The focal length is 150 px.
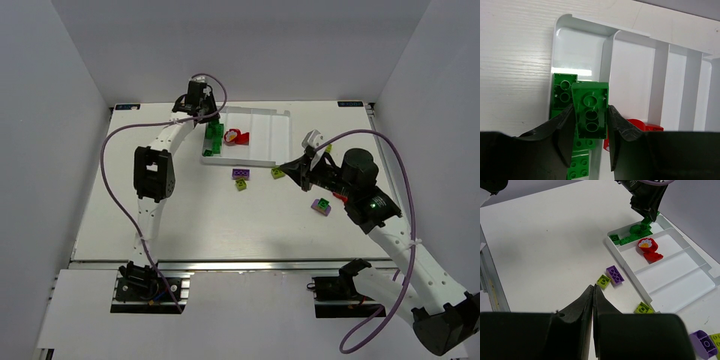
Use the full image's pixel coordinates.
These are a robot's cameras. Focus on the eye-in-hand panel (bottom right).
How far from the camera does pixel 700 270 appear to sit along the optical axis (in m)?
0.52

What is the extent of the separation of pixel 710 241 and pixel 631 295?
0.38 meters

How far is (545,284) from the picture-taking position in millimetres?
456

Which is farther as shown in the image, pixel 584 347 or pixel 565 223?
pixel 565 223

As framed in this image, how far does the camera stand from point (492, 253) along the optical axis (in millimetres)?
500

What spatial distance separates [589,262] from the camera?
1.675ft

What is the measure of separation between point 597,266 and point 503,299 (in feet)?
0.99

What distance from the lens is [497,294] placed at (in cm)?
43.3

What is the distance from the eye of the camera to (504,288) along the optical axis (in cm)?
43.9

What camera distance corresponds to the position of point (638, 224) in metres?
0.58

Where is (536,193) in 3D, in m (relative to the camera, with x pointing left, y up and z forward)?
(0.298, 0.369, 0.683)

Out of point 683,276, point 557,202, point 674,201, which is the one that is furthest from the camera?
point 557,202

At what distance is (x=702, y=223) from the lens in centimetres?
53.9

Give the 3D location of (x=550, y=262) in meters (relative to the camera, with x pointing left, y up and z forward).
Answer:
(0.171, 0.035, 0.499)

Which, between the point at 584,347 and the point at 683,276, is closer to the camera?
the point at 584,347

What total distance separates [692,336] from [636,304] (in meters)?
0.16

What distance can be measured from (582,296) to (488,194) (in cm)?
34.0
